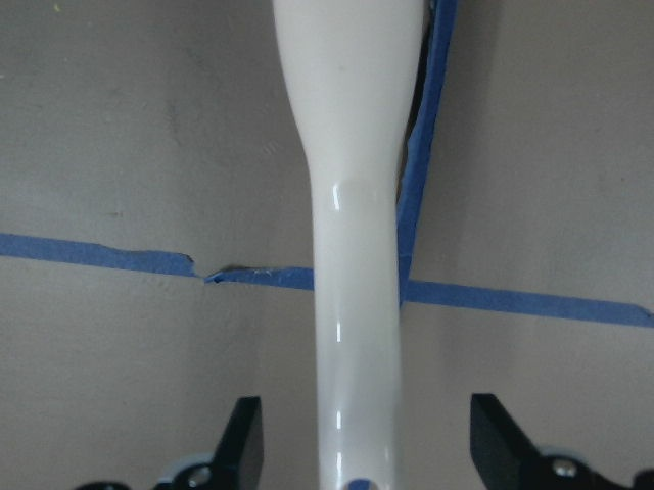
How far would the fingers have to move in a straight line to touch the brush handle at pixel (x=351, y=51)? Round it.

It's 11 cm.

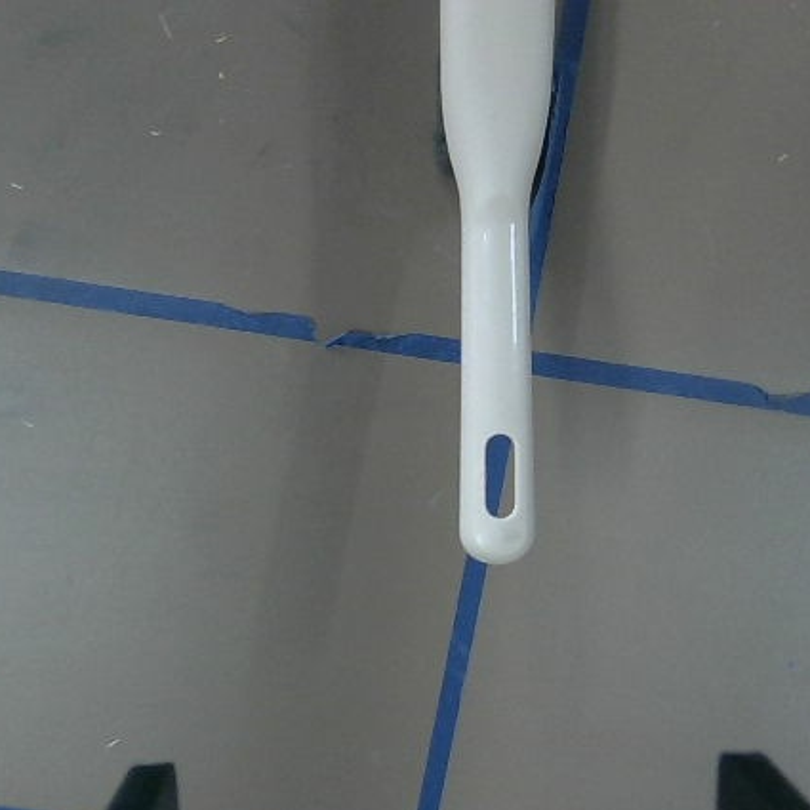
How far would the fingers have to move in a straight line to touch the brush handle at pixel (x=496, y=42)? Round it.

It's 24 cm.

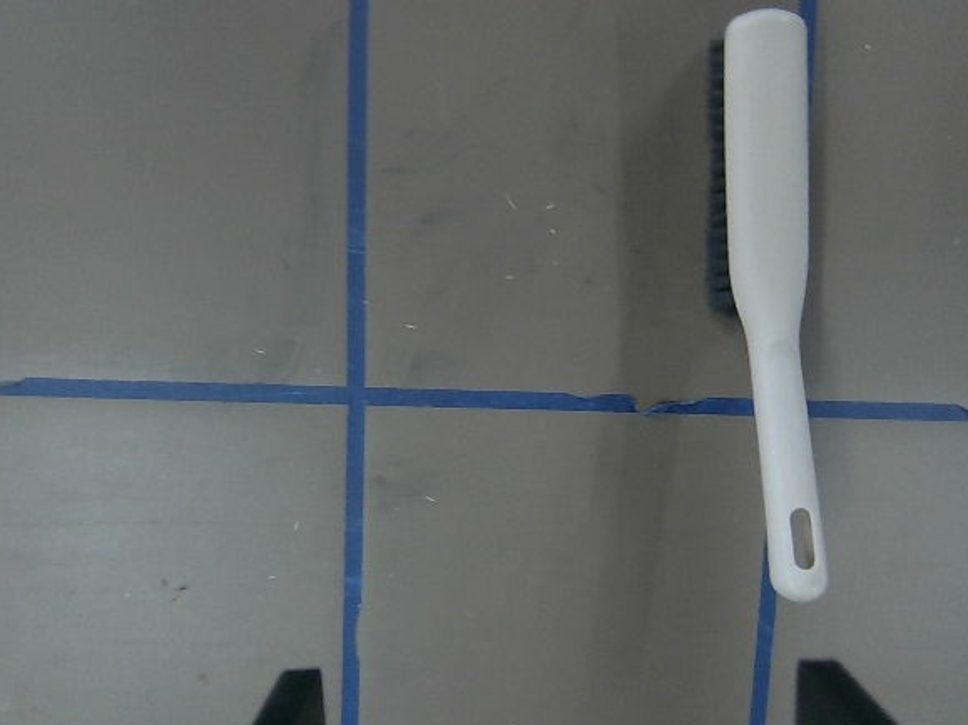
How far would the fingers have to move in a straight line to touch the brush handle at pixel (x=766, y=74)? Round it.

It's 31 cm.

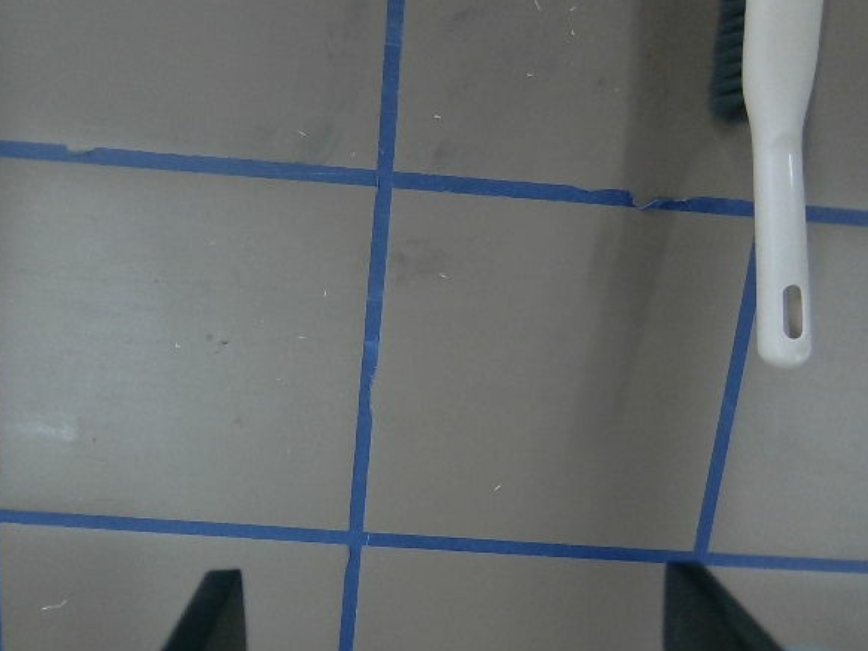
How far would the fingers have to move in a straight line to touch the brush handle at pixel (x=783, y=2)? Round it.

It's 35 cm.

